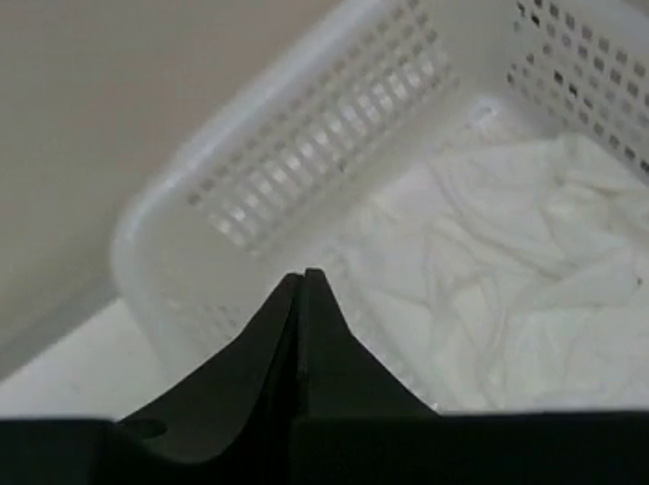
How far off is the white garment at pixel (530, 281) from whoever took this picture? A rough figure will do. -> roughly 384mm
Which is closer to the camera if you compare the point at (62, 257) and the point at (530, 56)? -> the point at (530, 56)
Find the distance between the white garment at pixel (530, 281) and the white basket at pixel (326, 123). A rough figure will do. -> roughly 136mm
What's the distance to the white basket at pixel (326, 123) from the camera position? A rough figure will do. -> roughly 391mm
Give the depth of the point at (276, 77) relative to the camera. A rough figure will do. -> roughly 364mm
